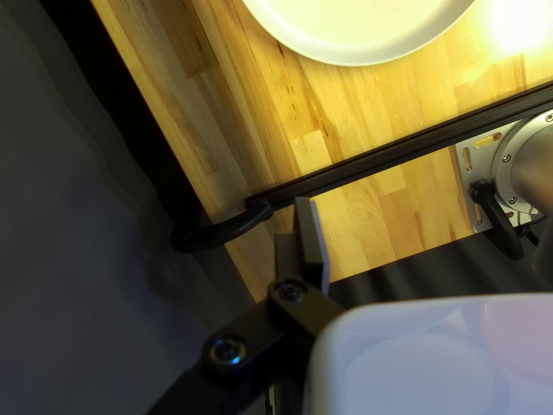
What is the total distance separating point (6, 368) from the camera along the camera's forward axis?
283mm

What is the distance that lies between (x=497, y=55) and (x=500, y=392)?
0.435 m

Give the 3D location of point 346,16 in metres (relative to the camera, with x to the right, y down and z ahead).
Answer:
(0.064, -0.176, 0.388)

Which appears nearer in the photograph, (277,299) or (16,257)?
(277,299)

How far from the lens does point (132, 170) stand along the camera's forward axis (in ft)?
1.576

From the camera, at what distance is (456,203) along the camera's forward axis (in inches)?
19.16

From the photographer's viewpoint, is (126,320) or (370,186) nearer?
(126,320)

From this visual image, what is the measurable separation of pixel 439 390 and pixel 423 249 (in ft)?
1.569

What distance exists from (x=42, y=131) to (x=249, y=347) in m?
0.399

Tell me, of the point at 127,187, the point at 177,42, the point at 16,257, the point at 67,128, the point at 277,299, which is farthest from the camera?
the point at 127,187

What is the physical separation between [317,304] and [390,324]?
0.086 feet

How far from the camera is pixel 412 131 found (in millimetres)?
446

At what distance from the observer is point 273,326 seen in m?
0.100

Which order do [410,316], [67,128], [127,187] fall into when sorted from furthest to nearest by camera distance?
[127,187] → [67,128] → [410,316]

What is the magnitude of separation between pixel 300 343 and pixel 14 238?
1.042 ft

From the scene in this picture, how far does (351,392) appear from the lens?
6.5 cm

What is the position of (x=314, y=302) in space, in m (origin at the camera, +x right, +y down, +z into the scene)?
(0.009, 0.023, 0.099)

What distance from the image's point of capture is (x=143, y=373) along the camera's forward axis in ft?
1.304

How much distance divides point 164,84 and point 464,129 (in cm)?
31.1

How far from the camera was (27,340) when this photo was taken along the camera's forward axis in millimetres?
305

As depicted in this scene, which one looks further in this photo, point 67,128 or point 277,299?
point 67,128

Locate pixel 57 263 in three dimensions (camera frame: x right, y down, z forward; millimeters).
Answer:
(-194, 50, 356)

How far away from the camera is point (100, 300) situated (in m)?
0.383
